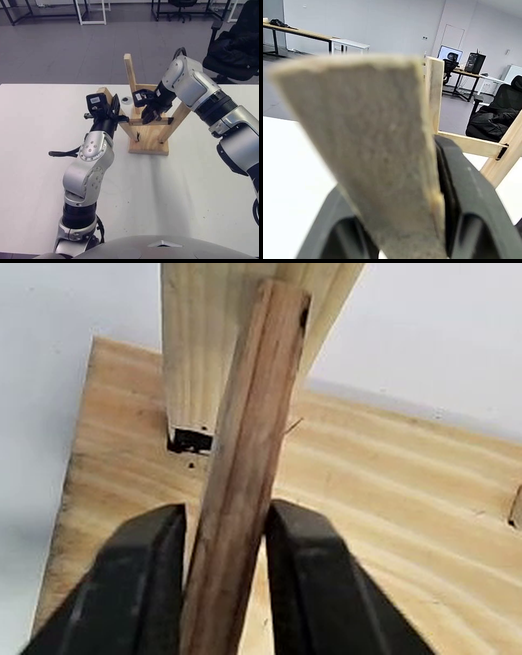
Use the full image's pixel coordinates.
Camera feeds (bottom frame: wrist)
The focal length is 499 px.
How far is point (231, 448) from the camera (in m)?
0.092
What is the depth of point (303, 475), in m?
0.194
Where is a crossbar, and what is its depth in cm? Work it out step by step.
Pixel: (245, 404)
Edge pixels: (195, 543), (256, 556)
Size in pixels = √((256 − 195)² + (556 − 543)²) = 62 px
True size ≈ 1.1 cm
Distance = focal length × true size ÷ size in pixels = 499 × 1.1 ÷ 62 = 8.9 cm
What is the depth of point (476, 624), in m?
0.207
